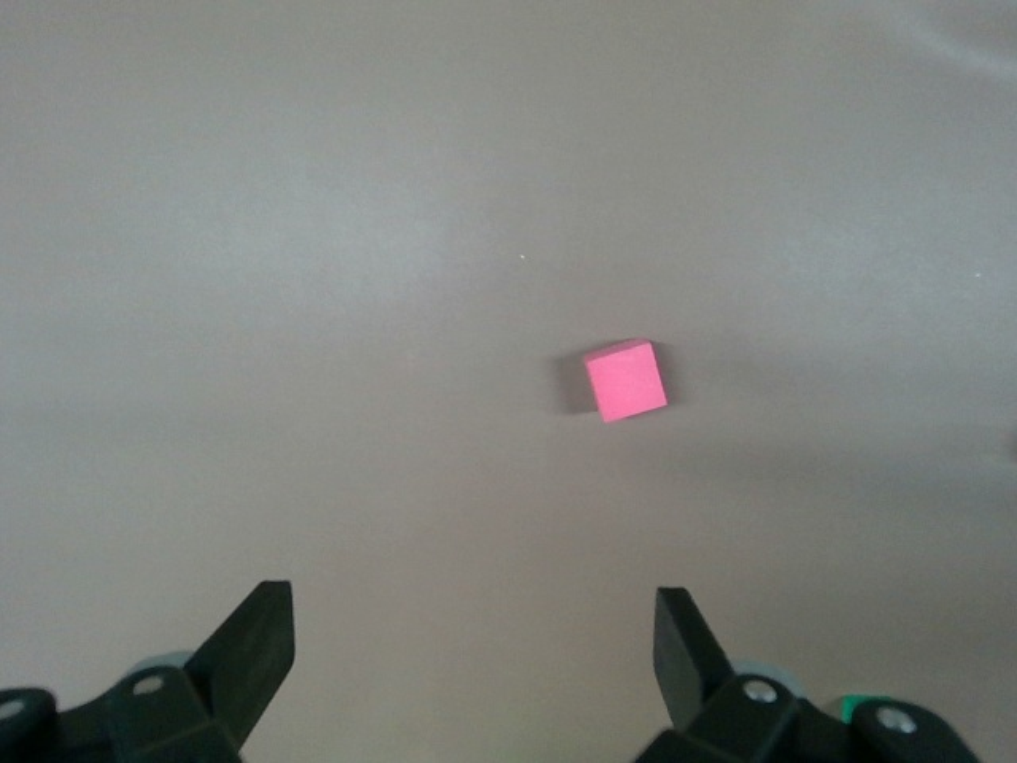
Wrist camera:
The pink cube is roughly 60 millimeters across.
